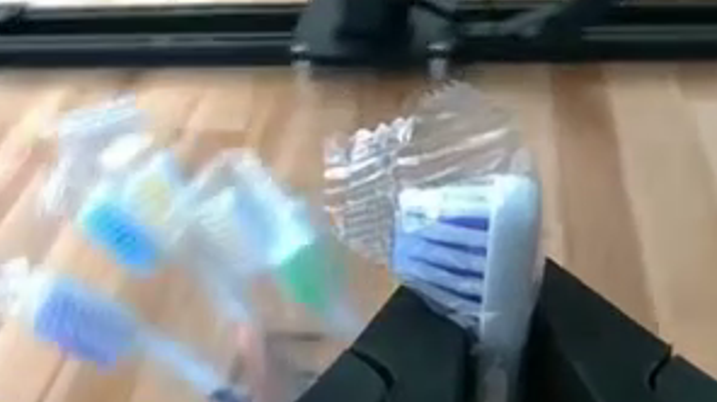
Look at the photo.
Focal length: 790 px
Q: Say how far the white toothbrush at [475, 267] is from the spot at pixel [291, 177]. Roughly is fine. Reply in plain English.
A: approx 45 centimetres
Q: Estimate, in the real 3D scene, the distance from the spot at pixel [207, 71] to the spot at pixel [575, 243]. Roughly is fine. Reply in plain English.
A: It's about 34 centimetres.
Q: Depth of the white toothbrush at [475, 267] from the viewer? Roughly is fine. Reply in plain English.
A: It's roughly 8 centimetres from the lens.
